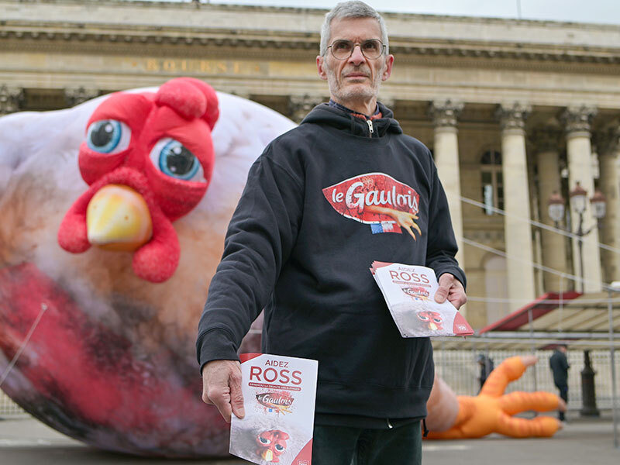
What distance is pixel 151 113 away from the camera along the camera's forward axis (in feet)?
17.7

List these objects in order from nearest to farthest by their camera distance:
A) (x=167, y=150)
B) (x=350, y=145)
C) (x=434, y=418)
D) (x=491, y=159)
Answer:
(x=350, y=145)
(x=167, y=150)
(x=434, y=418)
(x=491, y=159)

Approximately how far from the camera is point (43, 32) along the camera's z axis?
2715 cm

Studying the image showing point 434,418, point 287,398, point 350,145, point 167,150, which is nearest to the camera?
point 287,398

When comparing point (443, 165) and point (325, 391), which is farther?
point (443, 165)

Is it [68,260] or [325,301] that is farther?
[68,260]

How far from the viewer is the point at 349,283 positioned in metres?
2.22

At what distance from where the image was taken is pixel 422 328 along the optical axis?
216cm

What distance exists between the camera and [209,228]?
5.73m

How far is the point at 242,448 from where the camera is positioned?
1881 millimetres

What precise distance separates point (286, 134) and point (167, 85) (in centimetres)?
322

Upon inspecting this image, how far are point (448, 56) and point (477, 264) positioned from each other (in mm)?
9480

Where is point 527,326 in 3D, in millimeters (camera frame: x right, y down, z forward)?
(4563, 1978, 16524)

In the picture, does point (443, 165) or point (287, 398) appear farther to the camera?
point (443, 165)

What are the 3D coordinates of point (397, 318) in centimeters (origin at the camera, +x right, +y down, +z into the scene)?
(24, 24, 215)

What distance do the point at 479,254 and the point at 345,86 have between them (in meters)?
33.0

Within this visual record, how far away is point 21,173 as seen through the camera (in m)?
5.93

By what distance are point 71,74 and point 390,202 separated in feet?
90.0

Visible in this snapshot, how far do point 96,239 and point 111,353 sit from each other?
1.19 metres

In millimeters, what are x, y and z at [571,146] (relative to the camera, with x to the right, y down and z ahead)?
(10283, -3369, 31007)

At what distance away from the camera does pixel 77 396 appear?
593cm

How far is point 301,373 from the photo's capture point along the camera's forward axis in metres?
2.02

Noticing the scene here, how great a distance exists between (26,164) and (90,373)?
168cm
